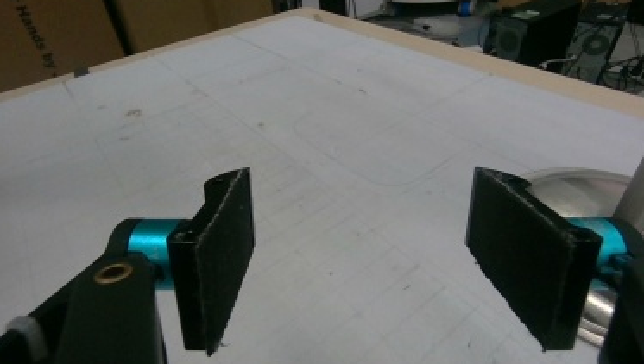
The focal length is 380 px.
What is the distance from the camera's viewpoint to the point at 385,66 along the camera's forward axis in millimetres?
458

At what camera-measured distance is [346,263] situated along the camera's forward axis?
0.751 ft

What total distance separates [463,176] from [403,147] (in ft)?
0.19

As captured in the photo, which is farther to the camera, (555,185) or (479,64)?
(479,64)

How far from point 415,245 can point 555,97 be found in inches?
9.62

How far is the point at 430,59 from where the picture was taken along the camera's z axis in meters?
0.46

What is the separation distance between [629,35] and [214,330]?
8.545ft

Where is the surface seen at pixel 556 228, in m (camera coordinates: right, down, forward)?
(0.045, 0.009, 0.071)

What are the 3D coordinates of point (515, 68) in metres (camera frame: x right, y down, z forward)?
(0.224, -0.132, 0.432)

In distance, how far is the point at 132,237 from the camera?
7.4cm

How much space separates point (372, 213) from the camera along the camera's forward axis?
0.26 meters

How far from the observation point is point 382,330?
19.3 cm

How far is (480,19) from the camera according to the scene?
2389 mm

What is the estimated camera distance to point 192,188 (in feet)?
0.98

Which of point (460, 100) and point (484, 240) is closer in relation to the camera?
point (484, 240)

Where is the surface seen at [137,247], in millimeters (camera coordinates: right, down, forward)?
(-35, 13, 72)

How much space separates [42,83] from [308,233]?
0.48m

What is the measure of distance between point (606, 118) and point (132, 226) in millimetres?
389

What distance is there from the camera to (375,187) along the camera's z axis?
0.28 metres

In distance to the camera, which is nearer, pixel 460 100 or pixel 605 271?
pixel 605 271

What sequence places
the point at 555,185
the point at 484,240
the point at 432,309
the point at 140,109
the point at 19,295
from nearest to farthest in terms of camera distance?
the point at 484,240 → the point at 432,309 → the point at 19,295 → the point at 555,185 → the point at 140,109

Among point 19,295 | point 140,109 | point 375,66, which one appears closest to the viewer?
point 19,295

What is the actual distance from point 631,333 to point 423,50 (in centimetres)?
48.2
